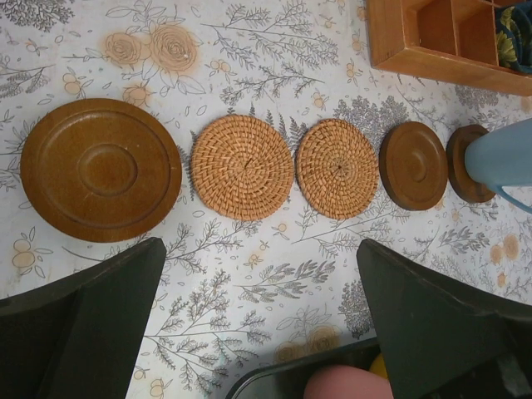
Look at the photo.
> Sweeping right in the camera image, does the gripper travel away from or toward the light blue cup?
Toward.
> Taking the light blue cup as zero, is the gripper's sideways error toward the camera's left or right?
Left.
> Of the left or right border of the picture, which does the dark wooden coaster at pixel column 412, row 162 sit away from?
Left.
